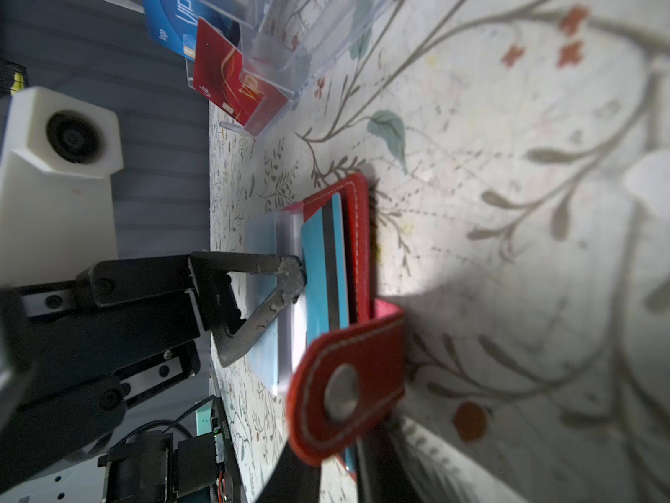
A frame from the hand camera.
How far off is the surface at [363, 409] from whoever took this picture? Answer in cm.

6.9 cm

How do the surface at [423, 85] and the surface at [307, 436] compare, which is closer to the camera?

the surface at [307, 436]

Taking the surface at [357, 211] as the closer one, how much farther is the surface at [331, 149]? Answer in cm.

2.5 cm

